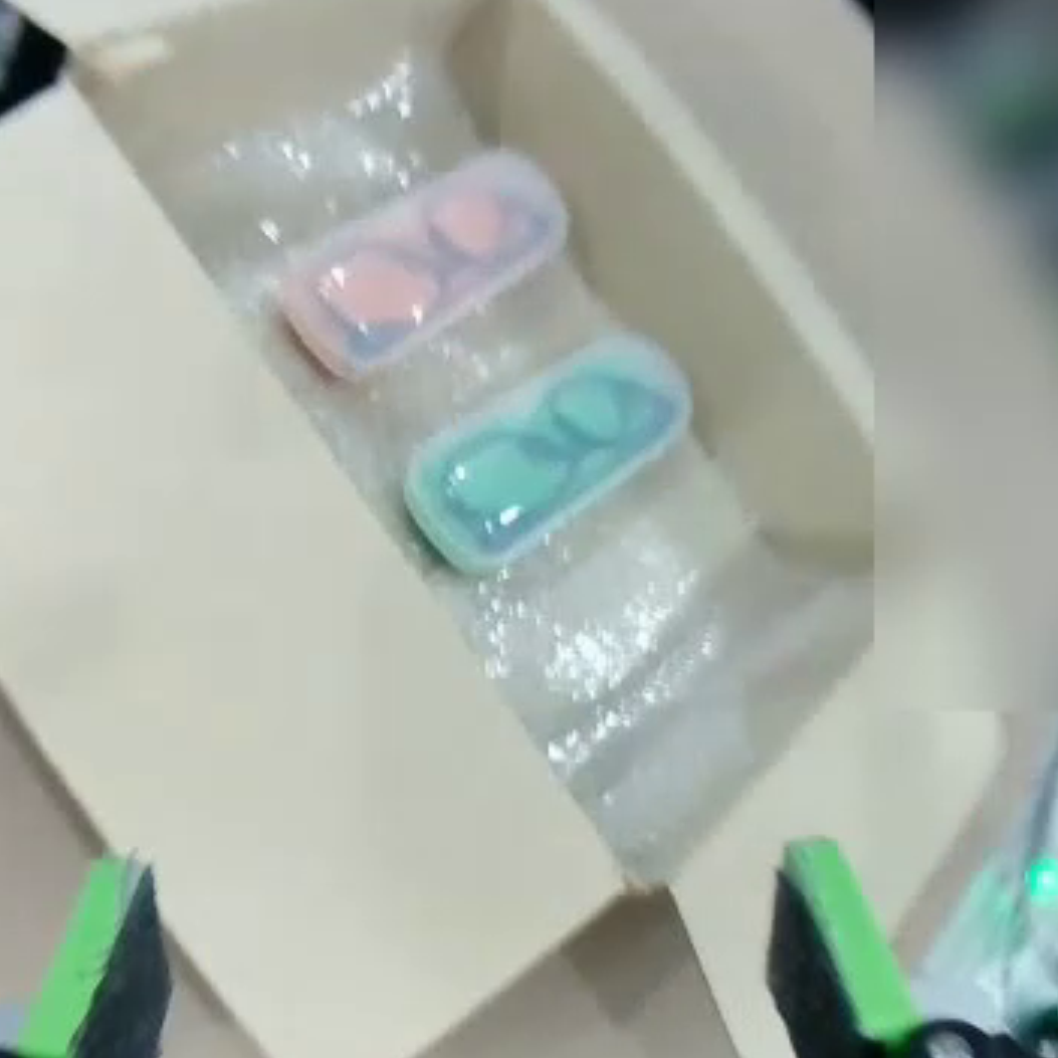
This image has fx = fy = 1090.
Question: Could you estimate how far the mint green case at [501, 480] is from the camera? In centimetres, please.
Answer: 47.8 centimetres

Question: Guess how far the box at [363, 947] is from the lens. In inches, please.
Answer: 13.3 inches

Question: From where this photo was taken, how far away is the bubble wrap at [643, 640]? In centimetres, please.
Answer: 50.3 centimetres

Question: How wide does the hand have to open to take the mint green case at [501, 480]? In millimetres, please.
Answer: 65 millimetres

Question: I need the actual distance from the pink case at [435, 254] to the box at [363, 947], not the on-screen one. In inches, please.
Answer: 12.1 inches

